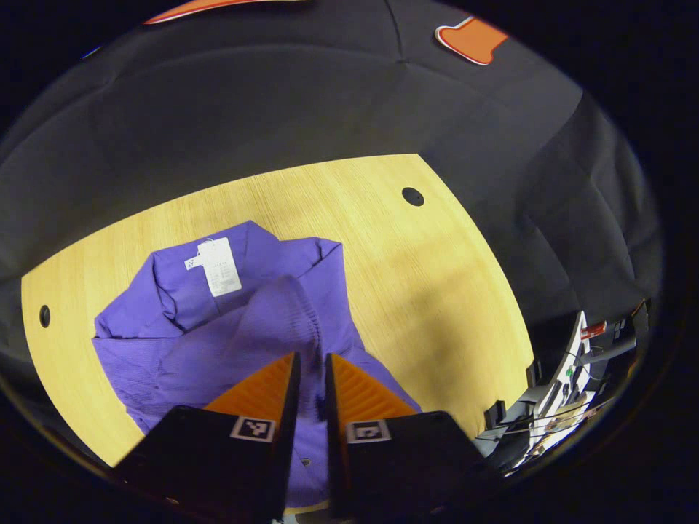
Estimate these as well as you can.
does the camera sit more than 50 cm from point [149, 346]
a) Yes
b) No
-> b
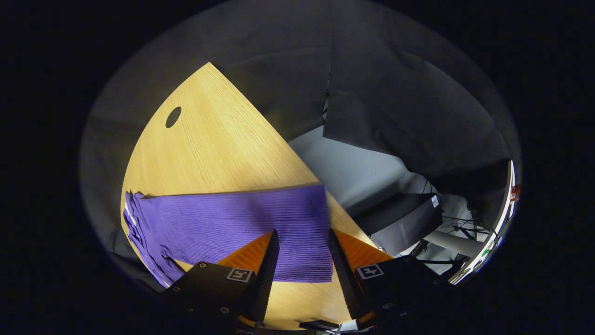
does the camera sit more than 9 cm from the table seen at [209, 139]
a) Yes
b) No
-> a
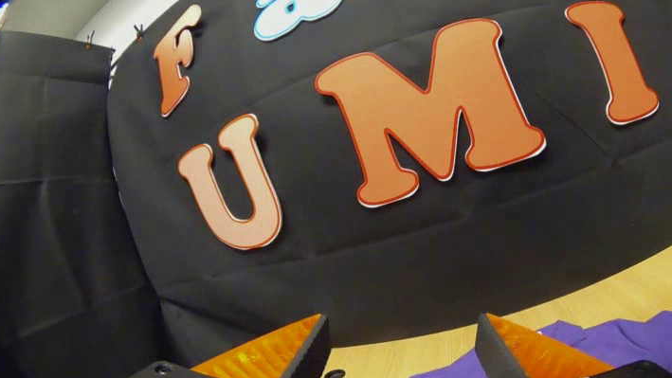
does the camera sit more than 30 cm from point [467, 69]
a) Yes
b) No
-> b
